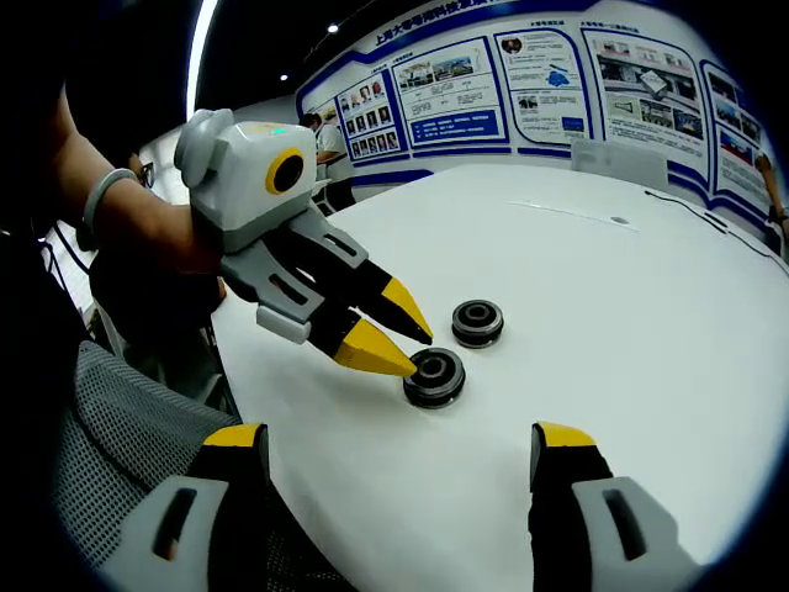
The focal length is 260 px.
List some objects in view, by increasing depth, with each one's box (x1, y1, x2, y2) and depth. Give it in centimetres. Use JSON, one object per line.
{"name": "black round bearing", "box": [403, 348, 466, 409], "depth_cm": 16.4}
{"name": "black round bearing", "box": [452, 300, 504, 349], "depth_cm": 20.1}
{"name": "white information board", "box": [337, 74, 401, 160], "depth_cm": 262.0}

